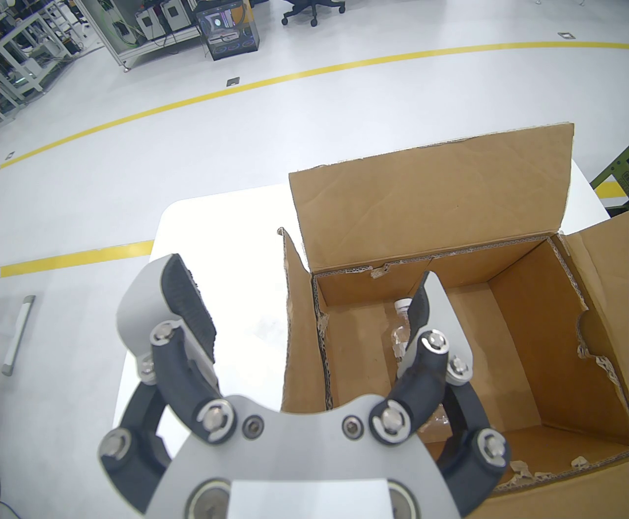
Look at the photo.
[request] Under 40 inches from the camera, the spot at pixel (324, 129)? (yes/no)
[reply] No.
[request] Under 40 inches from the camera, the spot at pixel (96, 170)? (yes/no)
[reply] No.
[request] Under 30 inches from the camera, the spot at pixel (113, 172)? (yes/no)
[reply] No.
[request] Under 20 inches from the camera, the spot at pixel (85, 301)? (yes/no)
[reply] No.
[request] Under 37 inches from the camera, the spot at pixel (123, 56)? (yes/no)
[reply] No.
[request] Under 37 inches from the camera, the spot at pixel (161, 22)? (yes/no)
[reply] No.
